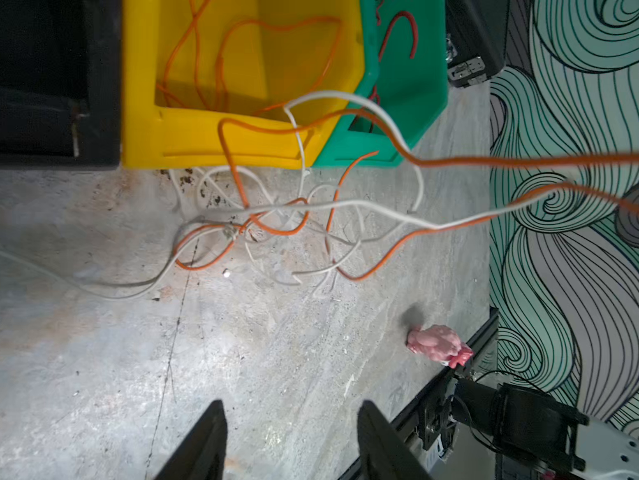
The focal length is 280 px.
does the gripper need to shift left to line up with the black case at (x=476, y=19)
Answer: No
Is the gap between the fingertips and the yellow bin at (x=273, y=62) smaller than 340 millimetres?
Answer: Yes
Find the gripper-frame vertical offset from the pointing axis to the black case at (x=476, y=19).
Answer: Up by 0.170 metres
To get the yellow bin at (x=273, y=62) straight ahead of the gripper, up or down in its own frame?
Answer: Up
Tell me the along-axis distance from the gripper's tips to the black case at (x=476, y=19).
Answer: 0.332 metres
